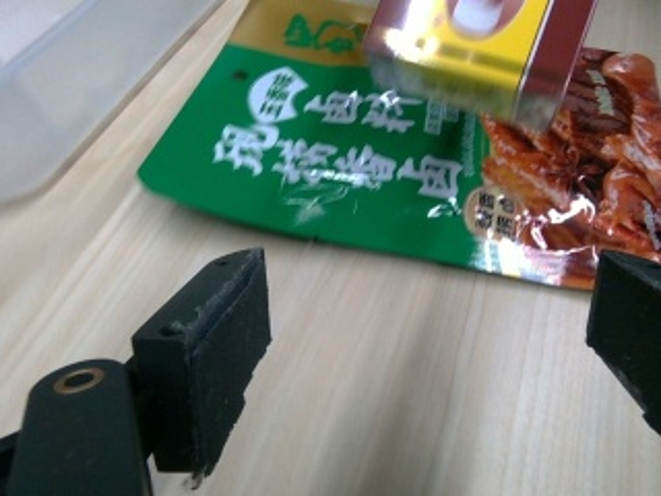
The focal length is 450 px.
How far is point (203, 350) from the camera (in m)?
0.07
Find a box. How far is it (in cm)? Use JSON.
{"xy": [474, 48], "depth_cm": 11.9}
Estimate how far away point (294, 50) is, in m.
0.22
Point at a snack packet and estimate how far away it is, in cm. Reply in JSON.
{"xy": [387, 164], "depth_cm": 18.3}
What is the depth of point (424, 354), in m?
0.16
